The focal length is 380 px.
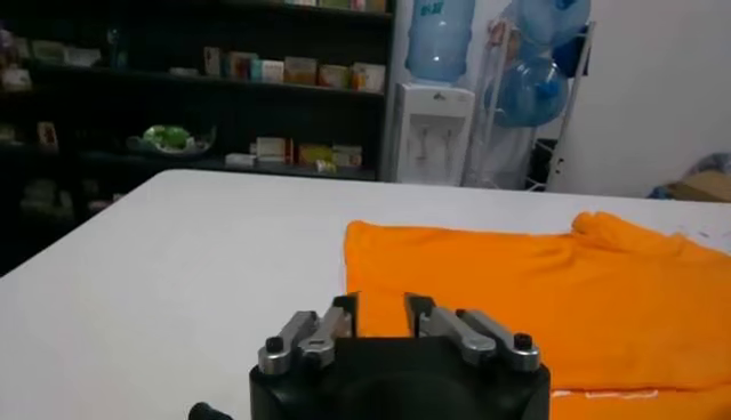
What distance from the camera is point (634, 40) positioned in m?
1.822

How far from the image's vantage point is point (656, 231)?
566mm

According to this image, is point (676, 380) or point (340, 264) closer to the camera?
point (676, 380)

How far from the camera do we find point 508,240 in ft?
1.581

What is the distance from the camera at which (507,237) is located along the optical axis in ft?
1.602

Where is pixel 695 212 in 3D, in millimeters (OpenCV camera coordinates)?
(575, 1, 652)

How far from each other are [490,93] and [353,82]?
0.624 m

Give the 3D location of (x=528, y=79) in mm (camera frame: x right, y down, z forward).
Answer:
(660, -545, 1531)

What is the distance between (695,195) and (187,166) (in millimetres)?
2532

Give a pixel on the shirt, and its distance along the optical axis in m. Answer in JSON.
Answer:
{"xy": [537, 297], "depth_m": 0.377}

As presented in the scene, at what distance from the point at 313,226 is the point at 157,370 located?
255 millimetres

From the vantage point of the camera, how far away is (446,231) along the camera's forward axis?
1.584 feet

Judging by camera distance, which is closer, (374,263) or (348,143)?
(374,263)

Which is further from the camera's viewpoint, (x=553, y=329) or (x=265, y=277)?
(x=265, y=277)

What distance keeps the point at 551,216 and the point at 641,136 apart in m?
1.898

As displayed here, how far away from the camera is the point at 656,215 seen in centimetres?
62.7

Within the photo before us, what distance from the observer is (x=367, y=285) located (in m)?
0.369

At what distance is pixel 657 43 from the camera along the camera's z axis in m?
1.830
